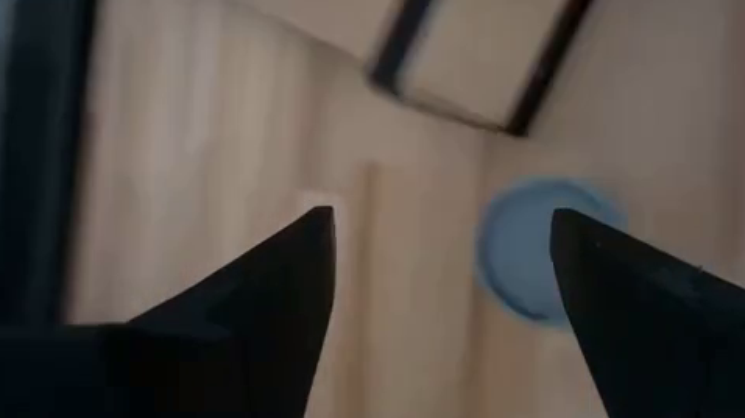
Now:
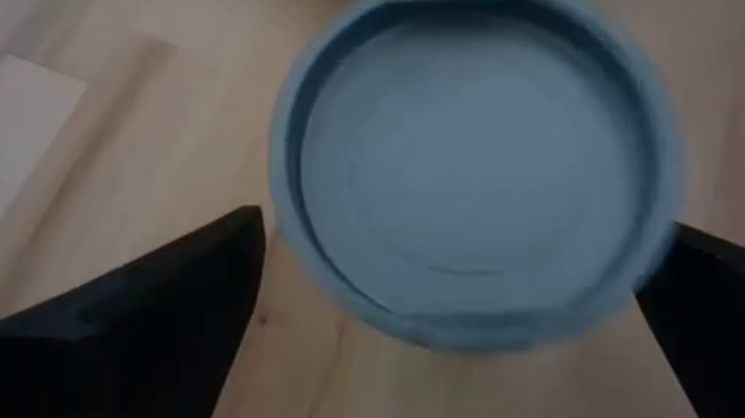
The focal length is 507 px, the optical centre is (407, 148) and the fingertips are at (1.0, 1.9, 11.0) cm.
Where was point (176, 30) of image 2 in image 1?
[379, 153]
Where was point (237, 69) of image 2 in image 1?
[424, 171]
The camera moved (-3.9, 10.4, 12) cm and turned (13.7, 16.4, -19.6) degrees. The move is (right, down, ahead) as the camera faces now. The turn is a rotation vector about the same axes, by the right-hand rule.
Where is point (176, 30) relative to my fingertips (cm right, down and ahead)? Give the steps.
Match in image 1: (379, 153)
Lens distortion: small
Without the rotation = (379, 153) rotated by (-13.7, -16.4, 19.6) degrees = (204, 242)
Shift in y = 242 - 30 = 212 px
Pixels from centre = 242 - 148 = 94 px
Depth = (focal length × move down - pixels from centre × move ahead) / shift = (507 × 10.4 - 94 × 12) / 212 = (5272.8 - 1128) / 212 = 4144.8 / 212 = 19.6 cm
Right of the camera = (x - centre x) × depth / focal length = (176 - 407) × 19.6 / 507 = -8.9 cm
Down from the camera = (y - centre y) × depth / focal length = (30 - 148) × 19.6 / 507 = -4.6 cm
From the fingertips = (right, down, depth) - fingertips = (-8.9, -4.6, 19.6) - (1.0, 1.9, 11.0) = (-9.9, -6.5, 8.6) cm
Would the fingertips close on that exact spot? no
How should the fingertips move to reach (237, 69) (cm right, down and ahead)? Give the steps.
Match in image 1: (424, 171)
Lens distortion: small
Without the rotation = (424, 171) rotated by (-13.7, -16.4, 19.6) degrees = (244, 276)
Shift in y = 276 - 69 = 207 px
Pixels from centre = 276 - 148 = 128 px
Depth = (focal length × move down - pixels from centre × move ahead) / shift = (507 × 10.4 - 128 × 12) / 207 = (5272.8 - 1536) / 207 = 3736.8 / 207 = 18.1 cm
Right of the camera = (x - centre x) × depth / focal length = (237 - 407) × 18.1 / 507 = -6.1 cm
Down from the camera = (y - centre y) × depth / focal length = (69 - 148) × 18.1 / 507 = -2.8 cm
From the fingertips = (right, down, depth) - fingertips = (-6.1, -2.8, 18.1) - (1.0, 1.9, 11.0) = (-7.1, -4.7, 7.1) cm
Would the fingertips close on that exact spot? no
